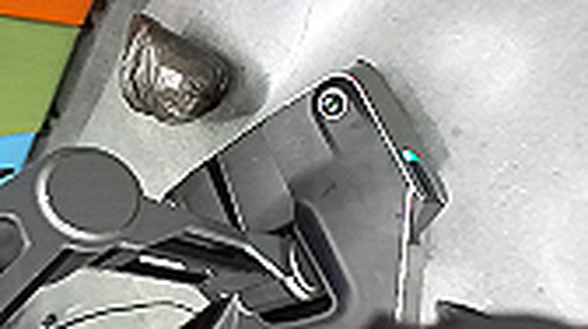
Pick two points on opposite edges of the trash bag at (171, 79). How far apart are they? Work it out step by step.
Physical size ≈ 28.1 cm
Edge pixels: (125, 54), (214, 103)
Apparent size = √((214 − 125)² + (103 − 54)²) = 102 px
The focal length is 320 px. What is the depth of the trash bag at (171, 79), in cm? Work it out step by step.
Depth = focal length × physical size ÷ apparent size = 320 × 28.1 ÷ 102 = 88.2 cm
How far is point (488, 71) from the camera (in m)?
0.70
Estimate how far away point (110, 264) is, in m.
0.38
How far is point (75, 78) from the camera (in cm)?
136.1
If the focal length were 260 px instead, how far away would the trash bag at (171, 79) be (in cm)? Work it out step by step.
Depth = focal length × physical size ÷ apparent size = 260 × 28.1 ÷ 102 = 71.6 cm
